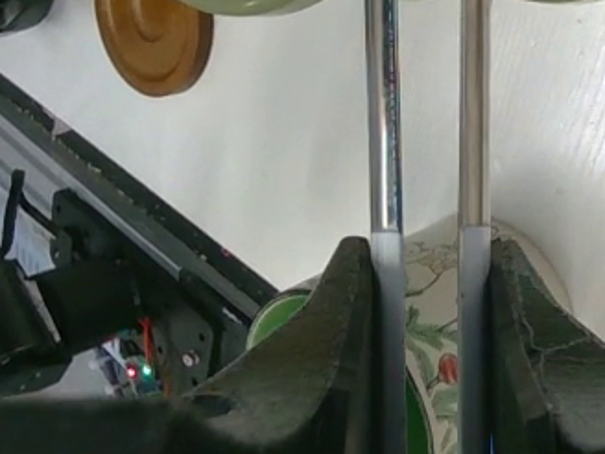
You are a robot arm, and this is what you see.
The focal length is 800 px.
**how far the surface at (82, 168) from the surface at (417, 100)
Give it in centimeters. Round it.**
34

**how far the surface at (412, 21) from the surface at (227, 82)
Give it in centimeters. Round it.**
15

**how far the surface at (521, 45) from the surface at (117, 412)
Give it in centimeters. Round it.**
33

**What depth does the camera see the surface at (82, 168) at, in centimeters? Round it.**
64

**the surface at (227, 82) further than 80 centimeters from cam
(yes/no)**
No.

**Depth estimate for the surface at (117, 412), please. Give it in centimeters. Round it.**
4

